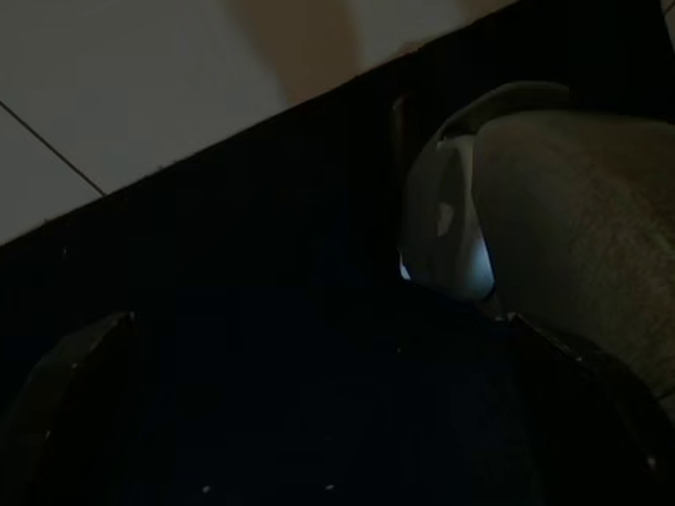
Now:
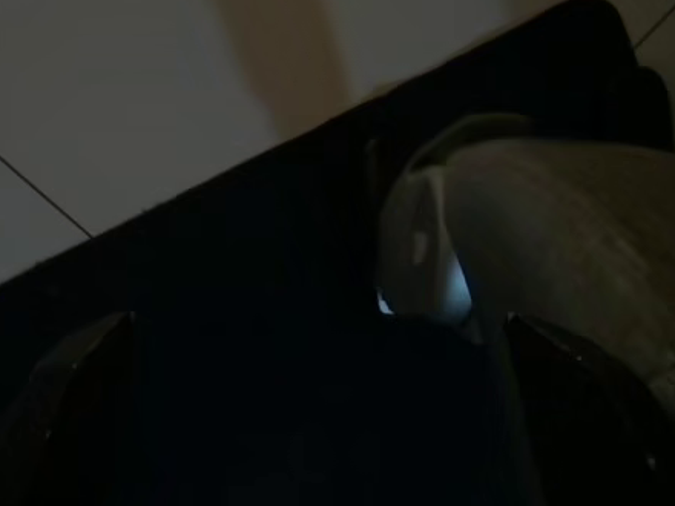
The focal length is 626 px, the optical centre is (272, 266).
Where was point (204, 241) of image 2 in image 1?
[221, 202]
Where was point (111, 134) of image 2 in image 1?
[125, 88]
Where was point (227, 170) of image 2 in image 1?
[247, 129]
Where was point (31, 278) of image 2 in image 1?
[38, 238]
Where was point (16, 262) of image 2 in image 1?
[22, 221]
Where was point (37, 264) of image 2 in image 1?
[45, 223]
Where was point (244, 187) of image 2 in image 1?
[264, 147]
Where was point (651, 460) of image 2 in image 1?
on the gripper
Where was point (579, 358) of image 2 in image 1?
on the gripper
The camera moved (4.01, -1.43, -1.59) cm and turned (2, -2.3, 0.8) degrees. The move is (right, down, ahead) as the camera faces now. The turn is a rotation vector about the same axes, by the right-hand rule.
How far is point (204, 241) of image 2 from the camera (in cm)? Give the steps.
In image 1: (221, 202)
Lens distortion: small
Without the rotation = (221, 202) rotated by (-2, 2.3, -0.8) degrees = (246, 225)
Shift in x = 246 − 204 = 42 px
Pixels from centre = 246 − 272 = -26 px
Depth = (focal length × move right − pixels from centre × move ahead) / shift = (626 × 4.01 − (-26) × (-1.59)) / 42 = (2510.26 − 41.34) / 42 = 2468.92 / 42 = 58.8 cm
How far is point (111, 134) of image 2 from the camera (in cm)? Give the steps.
In image 1: (125, 88)
Lens distortion: small
Without the rotation = (125, 88) rotated by (-2, 2.3, -0.8) degrees = (150, 115)
Shift in x = 150 − 111 = 39 px
Pixels from centre = 150 − 272 = -122 px
Depth = (focal length × move right − pixels from centre × move ahead) / shift = (626 × 4.01 − (-122) × (-1.59)) / 39 = (2510.26 − 193.98) / 39 = 2316.28 / 39 = 59.4 cm
